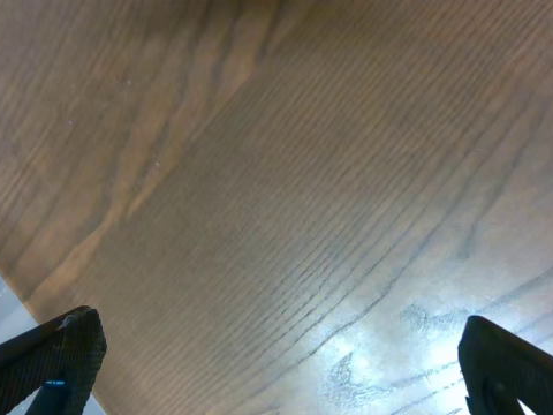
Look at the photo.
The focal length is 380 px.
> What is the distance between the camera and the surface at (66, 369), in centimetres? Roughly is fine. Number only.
8
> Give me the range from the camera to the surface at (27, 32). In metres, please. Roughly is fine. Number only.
0.27
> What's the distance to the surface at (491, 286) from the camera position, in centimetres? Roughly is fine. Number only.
24
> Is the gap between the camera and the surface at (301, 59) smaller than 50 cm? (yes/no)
Yes.
